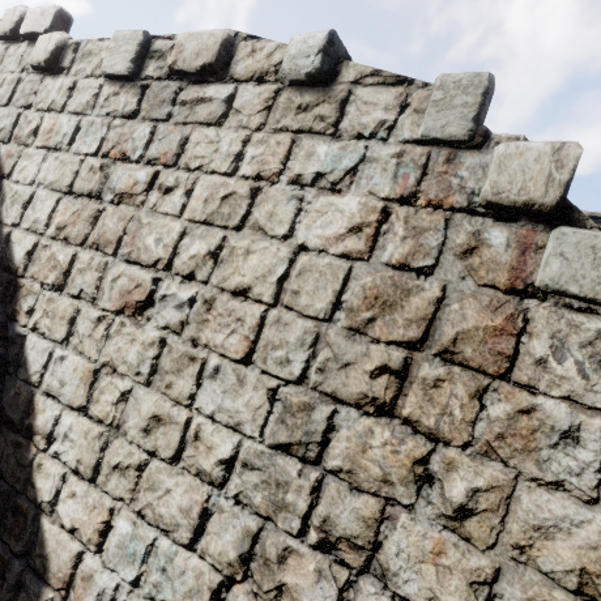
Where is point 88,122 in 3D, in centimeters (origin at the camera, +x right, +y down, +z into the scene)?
(-205, -173, 400)

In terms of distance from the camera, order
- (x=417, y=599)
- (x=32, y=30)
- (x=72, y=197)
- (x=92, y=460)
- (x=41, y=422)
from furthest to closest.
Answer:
(x=32, y=30) > (x=72, y=197) > (x=41, y=422) > (x=92, y=460) > (x=417, y=599)

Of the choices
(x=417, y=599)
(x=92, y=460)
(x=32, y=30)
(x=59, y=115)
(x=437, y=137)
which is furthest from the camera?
(x=32, y=30)

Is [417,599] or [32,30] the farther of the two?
[32,30]

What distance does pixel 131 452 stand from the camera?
10.2 feet

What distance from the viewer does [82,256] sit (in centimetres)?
362

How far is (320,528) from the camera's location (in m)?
2.45

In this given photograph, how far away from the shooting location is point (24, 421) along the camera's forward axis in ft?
12.0

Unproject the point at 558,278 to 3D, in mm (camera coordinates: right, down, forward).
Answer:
(1322, -113, 2129)

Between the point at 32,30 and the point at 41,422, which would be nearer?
the point at 41,422

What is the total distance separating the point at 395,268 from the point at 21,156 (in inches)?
163

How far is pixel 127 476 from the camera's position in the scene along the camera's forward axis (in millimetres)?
3091

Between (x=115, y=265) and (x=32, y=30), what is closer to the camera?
(x=115, y=265)

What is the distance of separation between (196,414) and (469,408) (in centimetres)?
177

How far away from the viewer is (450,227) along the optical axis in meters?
2.45

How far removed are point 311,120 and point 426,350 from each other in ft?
6.02

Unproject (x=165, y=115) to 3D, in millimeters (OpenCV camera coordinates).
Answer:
(-1179, -1620, 3610)

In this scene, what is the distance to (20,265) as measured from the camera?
3967 millimetres

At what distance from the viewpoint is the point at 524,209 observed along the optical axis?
7.42 feet

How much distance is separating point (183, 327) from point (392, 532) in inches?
74.1

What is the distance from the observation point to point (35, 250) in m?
3.90

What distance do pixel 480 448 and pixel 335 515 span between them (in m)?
0.90

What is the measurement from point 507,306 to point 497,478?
88cm
